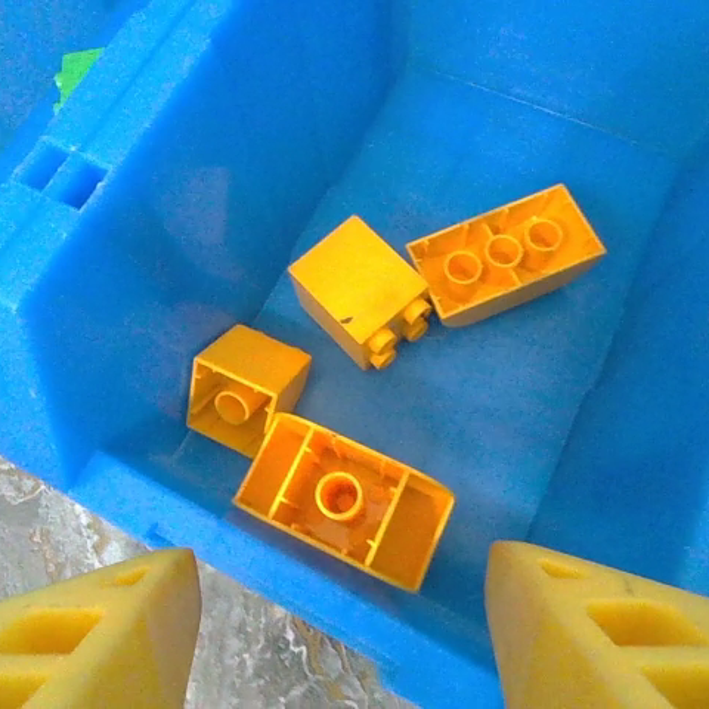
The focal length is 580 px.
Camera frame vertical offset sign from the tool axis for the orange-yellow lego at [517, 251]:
up
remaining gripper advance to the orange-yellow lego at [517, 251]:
13.2 centimetres
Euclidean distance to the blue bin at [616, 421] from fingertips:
10.3 centimetres
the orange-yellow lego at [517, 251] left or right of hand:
right
